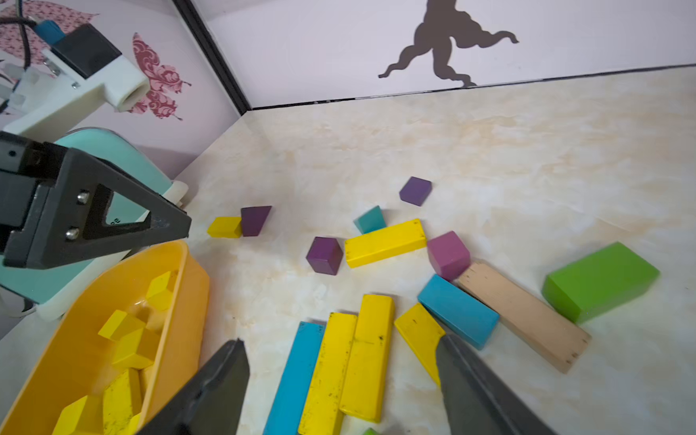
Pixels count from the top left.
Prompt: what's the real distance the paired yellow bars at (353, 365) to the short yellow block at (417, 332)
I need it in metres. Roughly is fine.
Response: 0.06 metres

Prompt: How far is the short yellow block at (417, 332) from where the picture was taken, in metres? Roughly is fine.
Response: 0.23 metres

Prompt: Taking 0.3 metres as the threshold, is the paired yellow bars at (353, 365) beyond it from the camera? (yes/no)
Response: No

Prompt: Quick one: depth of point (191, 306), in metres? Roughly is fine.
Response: 0.30 metres

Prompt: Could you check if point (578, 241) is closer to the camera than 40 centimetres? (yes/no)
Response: Yes

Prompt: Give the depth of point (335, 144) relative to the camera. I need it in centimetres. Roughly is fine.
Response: 50 centimetres

